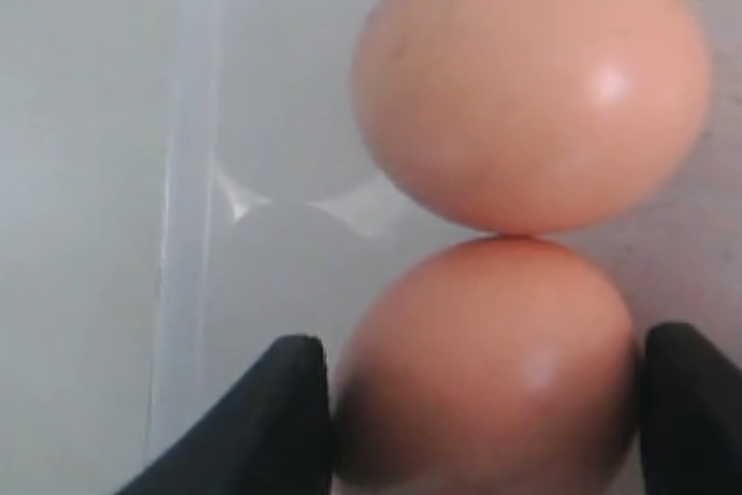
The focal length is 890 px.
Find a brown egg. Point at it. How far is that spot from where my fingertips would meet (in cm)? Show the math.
Where the fingertips would meet: pixel (483, 399), depth ≈ 12.0 cm
Brown egg: pixel (484, 378), depth ≈ 10.0 cm
Ahead = object depth - fingertip depth = 10.0 - 12.0 = -2.0 cm
Right of the fingertips ≈ 0.0 cm
Down from the fingertips ≈ -0.8 cm
Straight-line distance = √(ahead² + right² + down²) = √((-2.0)² + 0.0² + (-0.8)²) = 2.2 cm
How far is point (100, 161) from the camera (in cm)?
31.8
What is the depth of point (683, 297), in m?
0.131
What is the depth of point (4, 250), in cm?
39.4
